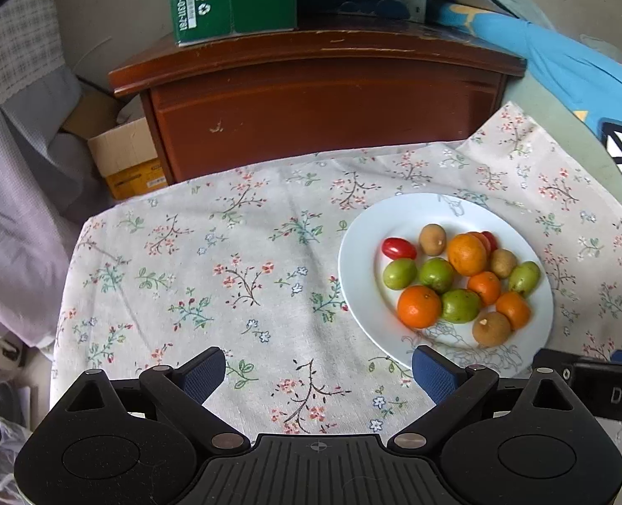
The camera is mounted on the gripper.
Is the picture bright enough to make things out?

Yes, the lighting is soft and even enough to see things clearly.

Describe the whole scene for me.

A white plate of small fruits, in orange, green, red and brown, sits on a pale cloth with a floral pattern. Behind it is a reddish-brown wooden piece of furniture with a green box on top, and a cardboard box and draped fabric are off to the left. Black gripper parts with blue pads show along the bottom edge.

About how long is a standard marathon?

About 42.2 kilometres

How much depth separates the point at (396,346) from the flowered bench cloth at (236,279) (inches)?

Around 2.3 inches.

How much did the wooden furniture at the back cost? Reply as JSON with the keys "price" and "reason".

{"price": null, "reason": "The photo doesn't show what it cost, so I can't tell."}

Quick one: depth of the round white plate at (361,279) (inches)?

Around 9.7 inches.

